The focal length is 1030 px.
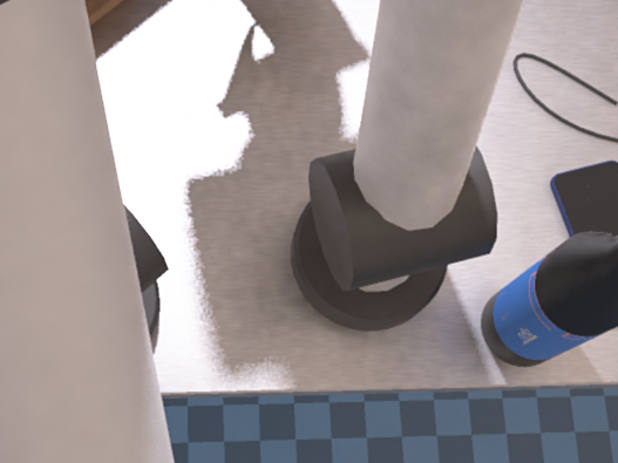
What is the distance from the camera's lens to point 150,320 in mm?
900

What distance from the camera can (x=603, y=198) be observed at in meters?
1.02

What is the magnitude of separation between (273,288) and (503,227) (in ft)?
0.76

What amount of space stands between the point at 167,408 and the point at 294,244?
85.0 cm

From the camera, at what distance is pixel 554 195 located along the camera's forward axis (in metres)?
1.02

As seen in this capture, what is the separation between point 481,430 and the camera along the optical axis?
5.798 ft

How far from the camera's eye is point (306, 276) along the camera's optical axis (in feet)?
3.05

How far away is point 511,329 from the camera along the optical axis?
2.950ft

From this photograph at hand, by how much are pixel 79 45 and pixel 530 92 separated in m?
0.78

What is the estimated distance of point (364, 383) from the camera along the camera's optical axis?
0.94 m

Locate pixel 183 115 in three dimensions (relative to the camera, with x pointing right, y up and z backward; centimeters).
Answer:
(-12.2, 11.3, -99.6)

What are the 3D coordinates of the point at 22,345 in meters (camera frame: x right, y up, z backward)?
(-0.097, -0.039, -0.347)

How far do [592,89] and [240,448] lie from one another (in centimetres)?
91.3

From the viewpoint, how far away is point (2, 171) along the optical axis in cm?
32.4

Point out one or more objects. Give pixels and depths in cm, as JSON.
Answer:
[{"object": "bottle", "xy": [578, 291], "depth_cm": 77.5}]
